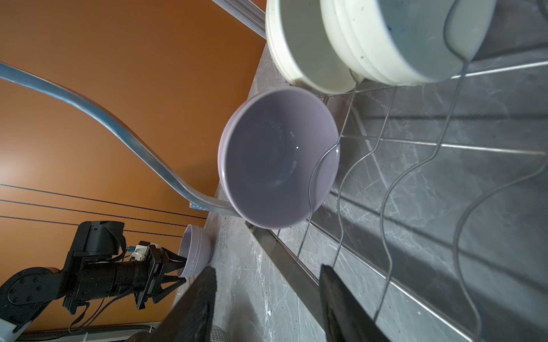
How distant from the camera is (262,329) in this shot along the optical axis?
263 millimetres

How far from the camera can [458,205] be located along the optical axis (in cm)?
13.1

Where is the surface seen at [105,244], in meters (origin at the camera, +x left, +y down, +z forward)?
(0.297, 0.132, 0.350)

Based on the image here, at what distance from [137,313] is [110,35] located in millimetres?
770

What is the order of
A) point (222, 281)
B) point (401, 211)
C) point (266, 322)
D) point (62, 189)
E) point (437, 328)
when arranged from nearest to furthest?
point (437, 328)
point (401, 211)
point (266, 322)
point (222, 281)
point (62, 189)

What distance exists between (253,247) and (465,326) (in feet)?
0.88

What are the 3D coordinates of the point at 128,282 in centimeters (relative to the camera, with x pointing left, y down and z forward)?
(26.3, 20.4, 36.3)

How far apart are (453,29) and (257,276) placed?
1.091ft

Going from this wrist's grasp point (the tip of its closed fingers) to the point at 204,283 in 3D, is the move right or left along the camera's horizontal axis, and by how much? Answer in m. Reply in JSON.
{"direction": "left", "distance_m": 0.028}

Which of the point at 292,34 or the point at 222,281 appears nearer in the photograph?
the point at 292,34

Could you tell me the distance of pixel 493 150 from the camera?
0.407 feet

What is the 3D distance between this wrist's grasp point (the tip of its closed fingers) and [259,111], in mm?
115

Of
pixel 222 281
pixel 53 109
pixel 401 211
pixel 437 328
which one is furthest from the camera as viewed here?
pixel 53 109

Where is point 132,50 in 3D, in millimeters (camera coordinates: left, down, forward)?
(346, -276, 488)

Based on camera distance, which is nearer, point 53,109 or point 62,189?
point 53,109

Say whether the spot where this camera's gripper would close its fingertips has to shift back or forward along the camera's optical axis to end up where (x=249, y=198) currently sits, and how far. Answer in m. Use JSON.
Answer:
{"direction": "forward", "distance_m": 0.076}

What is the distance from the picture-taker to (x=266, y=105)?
0.16m

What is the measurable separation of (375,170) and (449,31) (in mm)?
107

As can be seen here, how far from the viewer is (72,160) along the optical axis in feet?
1.58

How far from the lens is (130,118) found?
51.6cm

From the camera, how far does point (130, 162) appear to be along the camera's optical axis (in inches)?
21.13

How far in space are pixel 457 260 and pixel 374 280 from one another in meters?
0.06

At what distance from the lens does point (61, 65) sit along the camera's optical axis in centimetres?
44.0

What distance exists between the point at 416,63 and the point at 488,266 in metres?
0.12

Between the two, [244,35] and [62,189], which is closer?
[62,189]

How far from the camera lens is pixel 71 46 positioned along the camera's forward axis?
44.1 centimetres

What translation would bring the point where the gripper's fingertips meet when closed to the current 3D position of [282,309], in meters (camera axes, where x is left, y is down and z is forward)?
(-0.018, 0.116, 0.144)
